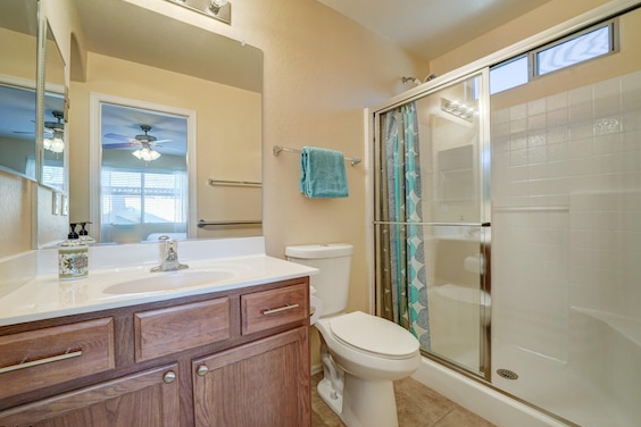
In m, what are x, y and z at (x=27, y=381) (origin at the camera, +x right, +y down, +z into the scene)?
(-0.67, 0.38, 0.58)

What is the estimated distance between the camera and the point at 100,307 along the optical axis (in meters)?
0.67

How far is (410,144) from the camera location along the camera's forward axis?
1.88 meters

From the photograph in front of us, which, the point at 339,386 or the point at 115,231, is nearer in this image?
the point at 115,231

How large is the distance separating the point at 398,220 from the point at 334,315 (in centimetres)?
82

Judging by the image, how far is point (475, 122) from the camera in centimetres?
157

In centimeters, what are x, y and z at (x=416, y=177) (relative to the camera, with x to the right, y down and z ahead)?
(69, -26, 186)

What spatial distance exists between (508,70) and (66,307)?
7.40 ft

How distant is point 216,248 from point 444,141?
5.46 ft

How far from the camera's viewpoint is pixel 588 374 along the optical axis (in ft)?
4.98

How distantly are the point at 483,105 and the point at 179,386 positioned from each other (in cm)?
193

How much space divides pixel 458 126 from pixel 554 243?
1.03 meters

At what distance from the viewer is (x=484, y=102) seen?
1488 mm

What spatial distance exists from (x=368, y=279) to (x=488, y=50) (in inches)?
81.1

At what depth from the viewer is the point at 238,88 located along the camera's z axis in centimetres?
143

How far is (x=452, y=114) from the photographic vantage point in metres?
1.75

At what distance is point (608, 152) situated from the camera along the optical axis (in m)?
1.57

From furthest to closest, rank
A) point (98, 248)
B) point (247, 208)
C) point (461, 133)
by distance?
point (461, 133) > point (247, 208) > point (98, 248)

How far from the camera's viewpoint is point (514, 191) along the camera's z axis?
1952 millimetres

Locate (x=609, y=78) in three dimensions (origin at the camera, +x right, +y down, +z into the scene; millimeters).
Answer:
(1706, -796, 1545)

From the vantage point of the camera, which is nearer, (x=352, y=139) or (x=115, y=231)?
(x=115, y=231)

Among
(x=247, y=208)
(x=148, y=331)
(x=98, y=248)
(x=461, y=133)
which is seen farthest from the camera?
(x=461, y=133)
